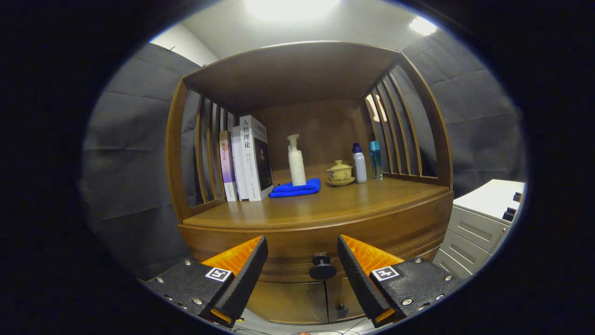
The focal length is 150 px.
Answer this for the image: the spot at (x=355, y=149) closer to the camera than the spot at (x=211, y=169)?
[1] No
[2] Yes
[1] No
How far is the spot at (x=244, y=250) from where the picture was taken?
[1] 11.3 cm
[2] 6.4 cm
[1] 11.3 cm
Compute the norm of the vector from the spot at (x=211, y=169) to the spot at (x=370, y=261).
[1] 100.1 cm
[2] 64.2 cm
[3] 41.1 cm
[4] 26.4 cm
[3] 41.1 cm
